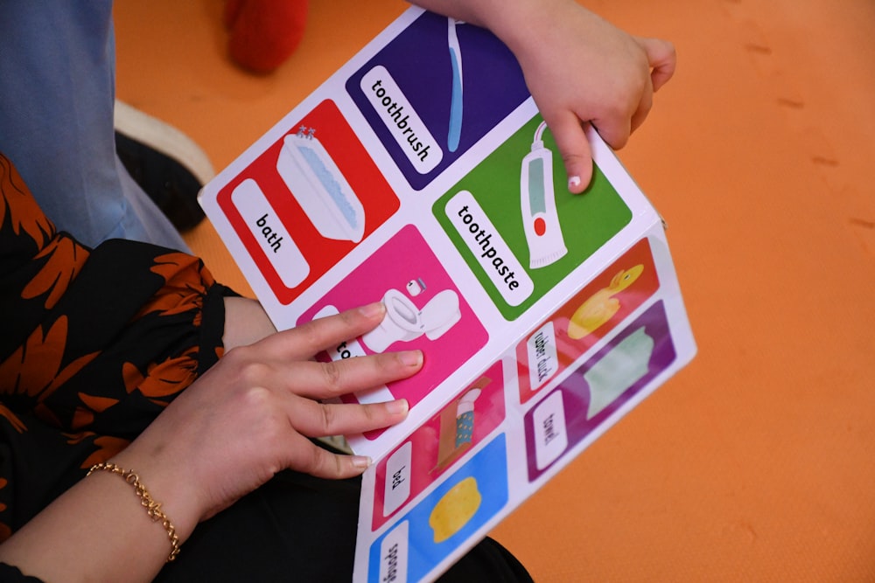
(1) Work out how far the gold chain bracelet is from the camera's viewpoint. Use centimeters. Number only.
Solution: 58.0
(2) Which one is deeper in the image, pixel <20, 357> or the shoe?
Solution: shoe
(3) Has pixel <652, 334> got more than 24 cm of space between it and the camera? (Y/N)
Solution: Y
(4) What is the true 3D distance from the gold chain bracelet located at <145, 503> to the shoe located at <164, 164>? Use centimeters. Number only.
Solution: 52.5
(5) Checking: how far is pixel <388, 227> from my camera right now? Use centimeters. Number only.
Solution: 64.5
